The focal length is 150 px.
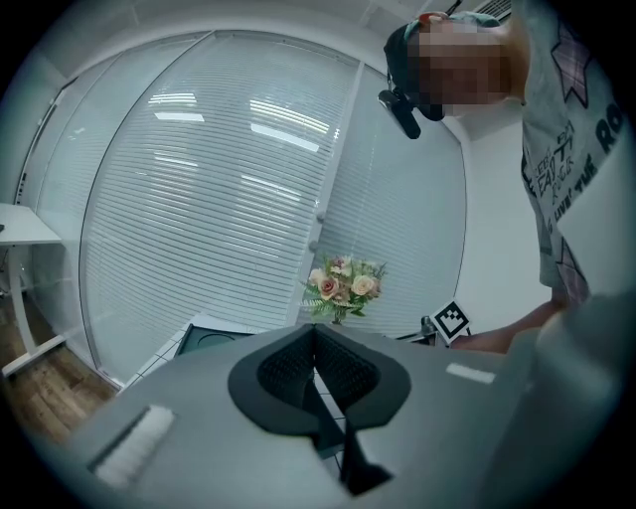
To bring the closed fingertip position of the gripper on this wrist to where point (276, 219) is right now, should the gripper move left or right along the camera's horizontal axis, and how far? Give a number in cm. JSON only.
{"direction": "left", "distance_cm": 14.7}

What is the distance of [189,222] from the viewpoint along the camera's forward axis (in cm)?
42.0

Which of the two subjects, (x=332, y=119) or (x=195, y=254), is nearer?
(x=195, y=254)

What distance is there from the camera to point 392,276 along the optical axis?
0.654 meters

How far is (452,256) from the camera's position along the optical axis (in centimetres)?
80.2

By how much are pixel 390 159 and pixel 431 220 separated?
0.413m

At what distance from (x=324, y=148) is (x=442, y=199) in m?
0.800

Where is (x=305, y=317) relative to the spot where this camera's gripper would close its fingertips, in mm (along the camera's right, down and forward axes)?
(-51, 197, 435)

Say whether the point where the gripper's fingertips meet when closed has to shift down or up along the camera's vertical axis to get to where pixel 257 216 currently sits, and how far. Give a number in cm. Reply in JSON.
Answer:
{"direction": "up", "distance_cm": 17.7}

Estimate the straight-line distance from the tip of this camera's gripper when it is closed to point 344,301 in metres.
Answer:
0.203

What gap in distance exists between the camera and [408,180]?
0.668m

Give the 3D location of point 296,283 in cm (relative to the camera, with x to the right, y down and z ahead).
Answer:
(-7.2, 11.3, 52.6)

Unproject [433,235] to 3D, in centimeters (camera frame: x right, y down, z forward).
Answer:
(67.1, -9.9, 73.1)

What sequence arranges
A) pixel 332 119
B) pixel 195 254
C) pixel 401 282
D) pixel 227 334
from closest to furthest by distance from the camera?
pixel 227 334
pixel 195 254
pixel 332 119
pixel 401 282

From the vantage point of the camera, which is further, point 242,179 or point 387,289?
point 387,289

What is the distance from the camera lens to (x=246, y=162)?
46.3 cm

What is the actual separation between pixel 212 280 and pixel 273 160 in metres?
0.482

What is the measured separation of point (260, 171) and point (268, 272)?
36.3cm

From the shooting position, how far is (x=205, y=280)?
0.446 metres

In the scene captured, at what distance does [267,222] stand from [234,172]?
220 millimetres

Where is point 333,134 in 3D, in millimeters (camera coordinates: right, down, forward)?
(71, -505, 544)

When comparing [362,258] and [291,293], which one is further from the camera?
[362,258]

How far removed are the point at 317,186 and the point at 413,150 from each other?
0.671m

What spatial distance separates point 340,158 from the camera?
560 mm

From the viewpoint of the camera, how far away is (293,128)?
0.499 metres

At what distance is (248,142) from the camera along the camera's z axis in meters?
0.458

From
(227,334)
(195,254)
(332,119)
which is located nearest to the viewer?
(227,334)
